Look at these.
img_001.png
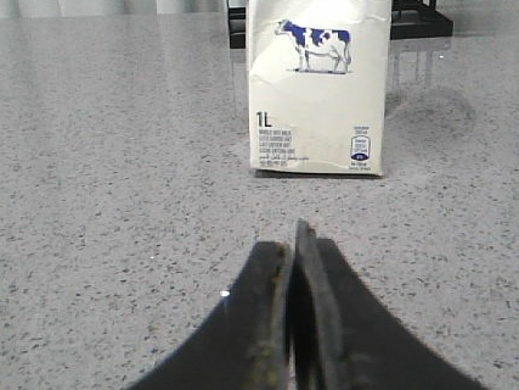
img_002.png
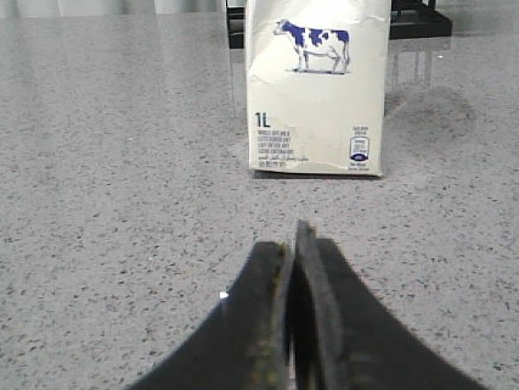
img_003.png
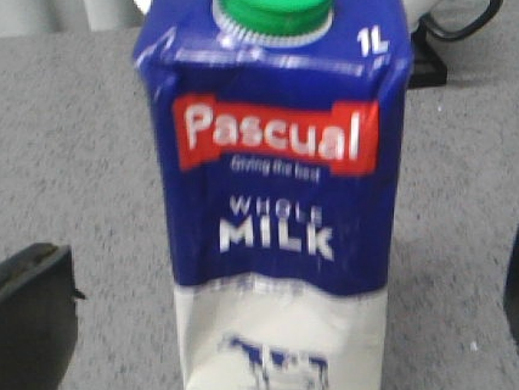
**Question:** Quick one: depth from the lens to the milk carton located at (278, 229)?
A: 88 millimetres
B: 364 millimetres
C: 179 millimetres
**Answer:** C

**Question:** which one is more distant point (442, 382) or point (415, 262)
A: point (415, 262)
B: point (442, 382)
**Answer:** A

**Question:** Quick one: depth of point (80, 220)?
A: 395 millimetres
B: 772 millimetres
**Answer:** A

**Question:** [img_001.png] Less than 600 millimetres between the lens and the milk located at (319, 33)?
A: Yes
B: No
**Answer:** A

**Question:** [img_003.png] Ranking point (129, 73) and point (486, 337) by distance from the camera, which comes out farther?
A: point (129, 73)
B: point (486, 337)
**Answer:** A

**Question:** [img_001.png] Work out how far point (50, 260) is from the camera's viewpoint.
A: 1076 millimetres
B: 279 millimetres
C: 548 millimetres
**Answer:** B

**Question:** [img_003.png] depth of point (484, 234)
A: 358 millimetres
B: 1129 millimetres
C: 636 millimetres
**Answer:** A

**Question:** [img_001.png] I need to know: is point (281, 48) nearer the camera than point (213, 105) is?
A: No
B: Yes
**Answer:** B

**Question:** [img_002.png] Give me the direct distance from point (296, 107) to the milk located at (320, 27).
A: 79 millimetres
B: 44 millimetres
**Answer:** B

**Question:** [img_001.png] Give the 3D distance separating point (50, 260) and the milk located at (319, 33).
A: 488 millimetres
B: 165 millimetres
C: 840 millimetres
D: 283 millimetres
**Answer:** B

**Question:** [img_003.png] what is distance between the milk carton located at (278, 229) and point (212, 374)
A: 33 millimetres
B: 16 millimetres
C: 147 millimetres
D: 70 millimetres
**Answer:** D

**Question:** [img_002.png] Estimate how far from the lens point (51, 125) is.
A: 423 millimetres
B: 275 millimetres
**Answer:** A

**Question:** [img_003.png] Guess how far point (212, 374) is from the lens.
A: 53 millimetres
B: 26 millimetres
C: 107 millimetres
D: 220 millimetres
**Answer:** D

